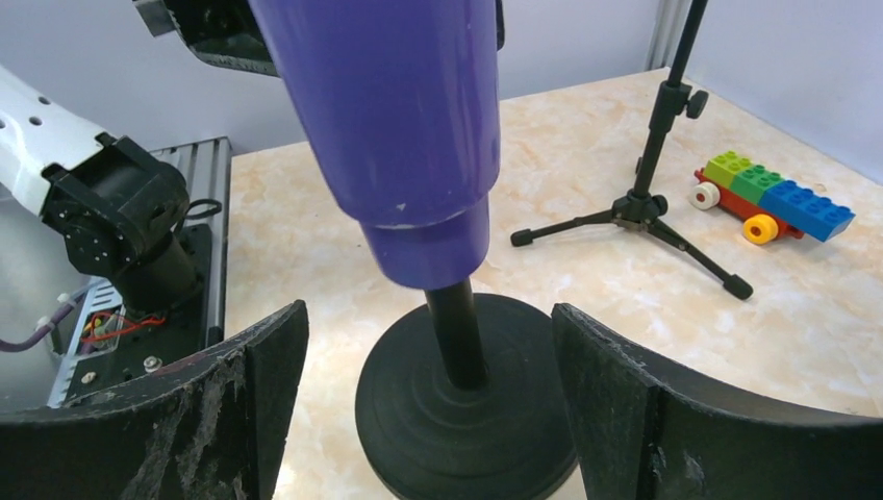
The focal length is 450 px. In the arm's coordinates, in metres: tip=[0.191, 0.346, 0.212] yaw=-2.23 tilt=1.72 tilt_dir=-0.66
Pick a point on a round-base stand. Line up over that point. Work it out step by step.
Round-base stand: at (458, 443)
Spot straight below the gripper: (437, 410)
Offset right in the image ≈ 0.008 m
Offset up in the image ≈ -0.014 m
Image right, in the arm's axes = (cos(yaw), sin(yaw)) = (cos(-2.23), sin(-2.23)) = (-0.612, -0.790)
Image up, in the arm's axes = (-sin(yaw), cos(yaw)) = (0.790, -0.612)
Move = offset right × image right + offset up × image up = 0.008 × (-0.612, -0.790) + (-0.014) × (0.790, -0.612) = (-0.016, 0.002) m
Goal = tip + move = (0.191, 0.346) + (-0.016, 0.002) = (0.175, 0.348) m
Distance to move = √((-0.016)² + 0.002²) = 0.016 m
Lined up to begin with (within 0.02 m)? 0.016 < 0.02, so yes
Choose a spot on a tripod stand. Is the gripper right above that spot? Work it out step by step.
Tripod stand: at (635, 210)
Spot straight below the gripper: (437, 410)
Offset right in the image ≈ 0.187 m
Offset up in the image ≈ 0.256 m
Image right, in the arm's axes = (cos(yaw), sin(yaw)) = (cos(-2.23), sin(-2.23)) = (-0.612, -0.790)
Image up, in the arm's axes = (-sin(yaw), cos(yaw)) = (0.790, -0.612)
Move = offset right × image right + offset up × image up = 0.187 × (-0.612, -0.790) + 0.256 × (0.790, -0.612) = (0.088, -0.304) m
Goal = tip + move = (0.191, 0.346) + (0.088, -0.304) = (0.279, 0.042) m
Distance to move = √(0.088² + (-0.304)²) = 0.316 m
Lined up (within 0.02 m)? 0.316 ≥ 0.02, so no
